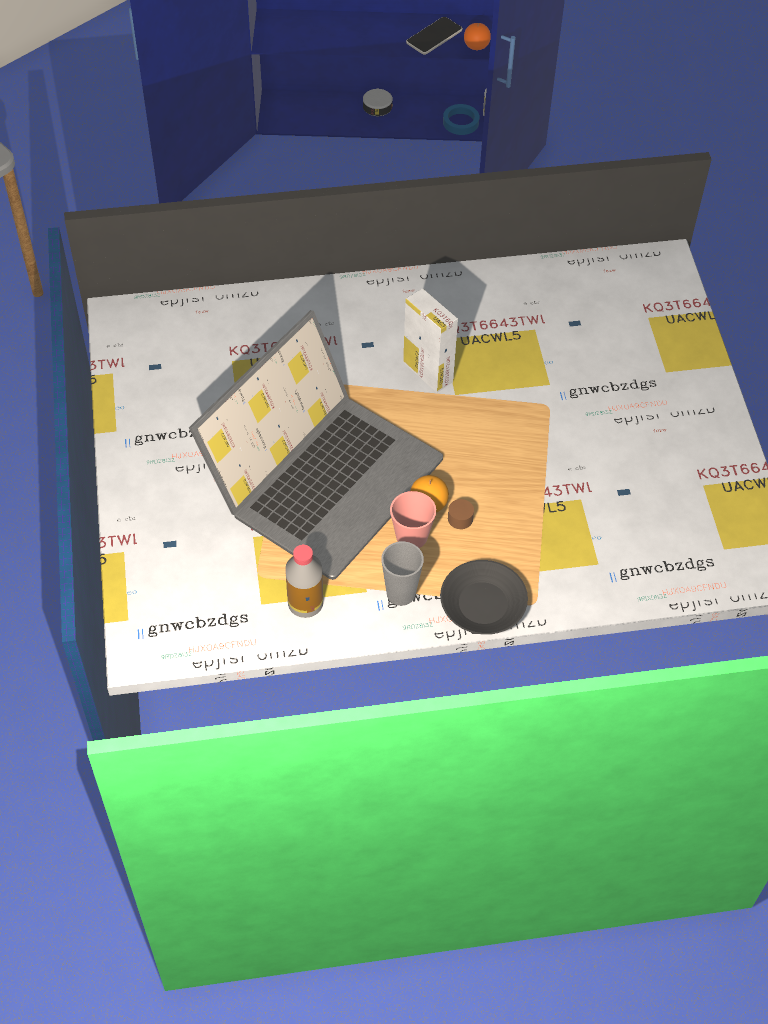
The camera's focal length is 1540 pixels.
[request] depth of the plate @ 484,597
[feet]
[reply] Roughly 8.2 feet.
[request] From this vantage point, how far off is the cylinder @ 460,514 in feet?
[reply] Roughly 8.4 feet.
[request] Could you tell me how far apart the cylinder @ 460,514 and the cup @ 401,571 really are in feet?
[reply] Roughly 0.5 feet.
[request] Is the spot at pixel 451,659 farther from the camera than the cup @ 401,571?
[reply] Yes.
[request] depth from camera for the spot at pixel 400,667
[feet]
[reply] Roughly 11.1 feet.
